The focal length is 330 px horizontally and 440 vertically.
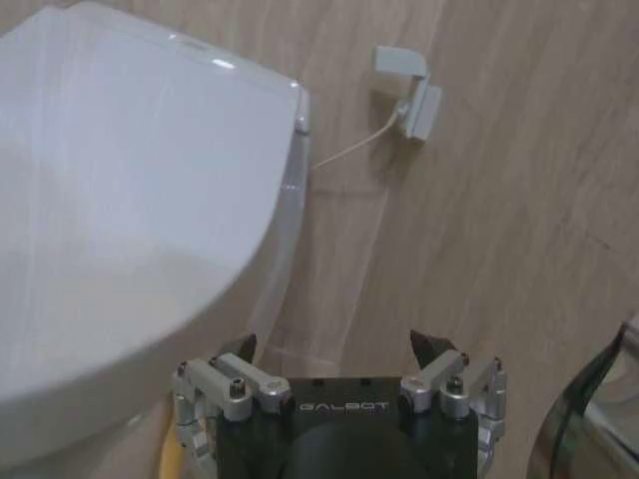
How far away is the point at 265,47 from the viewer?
69.9cm

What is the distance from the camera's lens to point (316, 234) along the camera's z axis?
79.8 cm

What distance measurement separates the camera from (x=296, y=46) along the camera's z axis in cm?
69.9

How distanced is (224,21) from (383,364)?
66.0 centimetres

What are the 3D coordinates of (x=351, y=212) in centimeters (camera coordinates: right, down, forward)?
(7.2, -5.6, 78.6)

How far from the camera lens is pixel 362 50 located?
2.295 ft

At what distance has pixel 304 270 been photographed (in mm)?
828

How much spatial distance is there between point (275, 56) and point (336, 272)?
1.341ft

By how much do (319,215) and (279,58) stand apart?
11.07 inches

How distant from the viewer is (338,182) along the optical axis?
0.771 m

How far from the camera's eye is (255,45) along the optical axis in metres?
0.700

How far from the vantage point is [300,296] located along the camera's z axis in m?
0.835

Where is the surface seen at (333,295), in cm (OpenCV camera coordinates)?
(3.0, 10.4, 83.2)

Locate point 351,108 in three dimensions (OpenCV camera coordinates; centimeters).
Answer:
(6.7, -22.8, 72.8)

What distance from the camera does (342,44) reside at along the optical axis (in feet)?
2.287
